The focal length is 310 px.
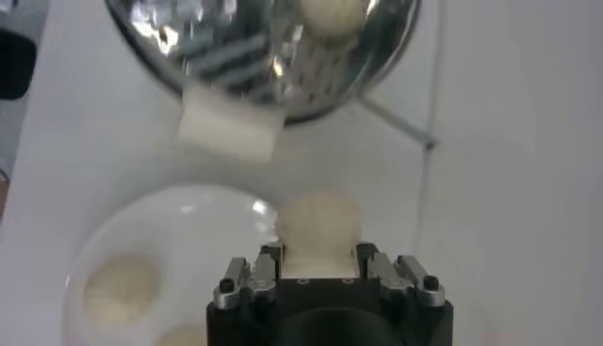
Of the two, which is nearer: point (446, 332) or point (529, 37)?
point (446, 332)

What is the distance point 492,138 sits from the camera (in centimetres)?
53.2

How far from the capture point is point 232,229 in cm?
42.3

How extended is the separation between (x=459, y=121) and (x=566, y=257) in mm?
277

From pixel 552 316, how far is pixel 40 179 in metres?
0.737

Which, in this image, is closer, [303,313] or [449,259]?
[303,313]

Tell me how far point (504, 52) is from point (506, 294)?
1.350 feet

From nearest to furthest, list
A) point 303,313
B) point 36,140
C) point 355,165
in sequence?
point 303,313, point 36,140, point 355,165

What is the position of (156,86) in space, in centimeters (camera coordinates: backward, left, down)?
(-40.3, 19.2, -12.1)

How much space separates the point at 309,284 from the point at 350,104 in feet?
1.240

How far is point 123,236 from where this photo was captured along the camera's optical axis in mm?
380

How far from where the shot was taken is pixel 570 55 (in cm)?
54.8

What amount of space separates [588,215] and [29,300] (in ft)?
2.665

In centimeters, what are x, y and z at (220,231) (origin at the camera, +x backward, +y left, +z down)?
(-41.9, 11.2, 7.1)

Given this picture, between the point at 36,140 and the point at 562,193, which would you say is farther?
the point at 562,193

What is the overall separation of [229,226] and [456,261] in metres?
0.357

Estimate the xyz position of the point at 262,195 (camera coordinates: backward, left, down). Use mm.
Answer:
(-441, 59, 23)

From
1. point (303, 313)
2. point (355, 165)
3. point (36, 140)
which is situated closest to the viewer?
point (303, 313)

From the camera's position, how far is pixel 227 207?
1.377 ft

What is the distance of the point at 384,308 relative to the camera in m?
0.144

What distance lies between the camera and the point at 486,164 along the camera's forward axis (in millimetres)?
525

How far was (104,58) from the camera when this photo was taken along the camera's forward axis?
386 millimetres

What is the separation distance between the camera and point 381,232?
0.500 meters
